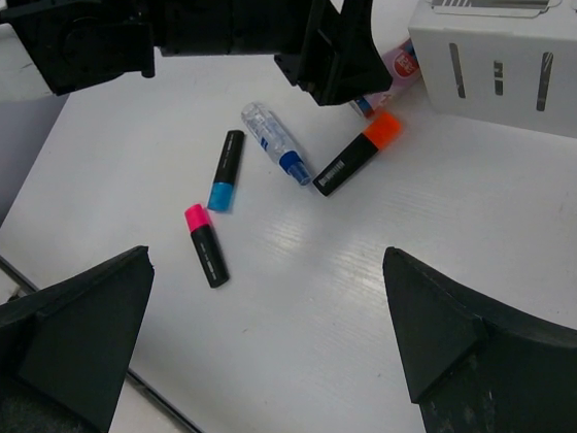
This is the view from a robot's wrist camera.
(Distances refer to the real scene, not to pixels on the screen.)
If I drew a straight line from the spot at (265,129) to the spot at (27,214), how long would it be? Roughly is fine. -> 490 mm
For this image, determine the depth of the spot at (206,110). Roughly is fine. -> 552 mm
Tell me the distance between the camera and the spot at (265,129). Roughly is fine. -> 457 mm
